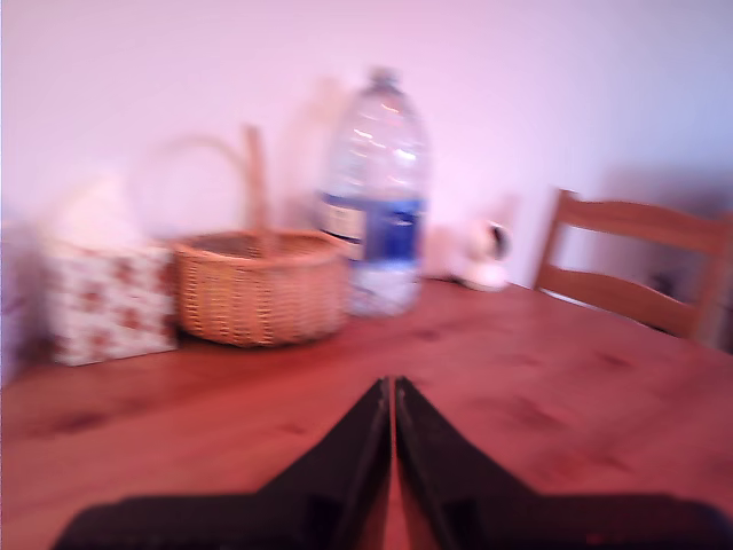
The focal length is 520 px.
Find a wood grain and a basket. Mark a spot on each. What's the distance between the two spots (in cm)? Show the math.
Wood grain: pixel (586, 400), depth ≈ 54.2 cm
Basket: pixel (258, 287), depth ≈ 60.5 cm
Difference across the image ≈ 37.6 cm
Depth difference = 60.5 - 54.2 = 6.3 cm
Straight-line distance = √(difference across the image² + depth difference²) = √(37.6² + 6.3²) = 38.1 cm
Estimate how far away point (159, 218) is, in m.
0.689
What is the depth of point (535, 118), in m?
1.024
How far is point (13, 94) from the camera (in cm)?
56.2
